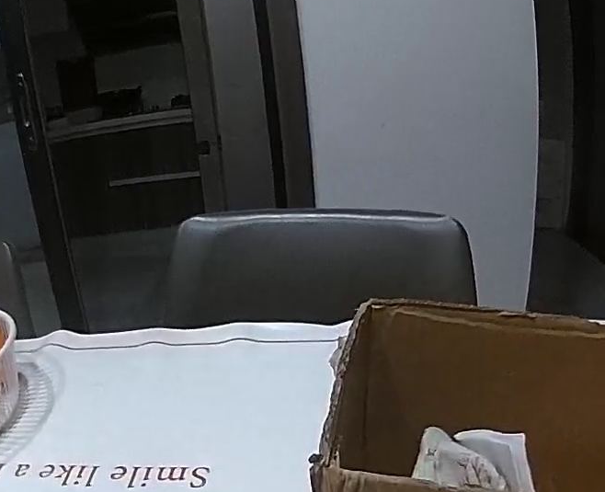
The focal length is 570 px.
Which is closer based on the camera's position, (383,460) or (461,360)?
(461,360)

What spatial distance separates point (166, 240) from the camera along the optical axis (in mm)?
3244

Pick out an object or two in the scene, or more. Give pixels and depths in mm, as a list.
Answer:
- crumpled white packet [473,457]: 243 mm
- table [183,369]: 553 mm

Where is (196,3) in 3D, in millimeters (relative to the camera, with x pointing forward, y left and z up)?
(1500, 261, 709)

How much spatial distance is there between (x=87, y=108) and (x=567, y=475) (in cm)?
374.1

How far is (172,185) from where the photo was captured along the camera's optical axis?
3.299m

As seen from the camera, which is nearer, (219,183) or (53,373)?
(53,373)

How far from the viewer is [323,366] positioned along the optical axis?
1.802ft

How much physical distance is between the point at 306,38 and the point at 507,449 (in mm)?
1235

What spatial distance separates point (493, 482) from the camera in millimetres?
232

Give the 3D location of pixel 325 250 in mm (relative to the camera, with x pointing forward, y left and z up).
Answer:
(673, -28, -5)

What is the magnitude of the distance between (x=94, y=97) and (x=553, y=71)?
2.921 meters

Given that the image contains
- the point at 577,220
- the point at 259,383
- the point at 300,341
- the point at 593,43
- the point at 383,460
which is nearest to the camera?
the point at 383,460

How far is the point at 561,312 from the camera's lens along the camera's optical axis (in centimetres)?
237.9

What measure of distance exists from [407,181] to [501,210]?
26.5 cm

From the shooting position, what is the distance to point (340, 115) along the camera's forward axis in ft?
4.508

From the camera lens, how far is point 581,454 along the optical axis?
31.3 centimetres

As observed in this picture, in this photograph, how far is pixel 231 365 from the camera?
55.5 centimetres
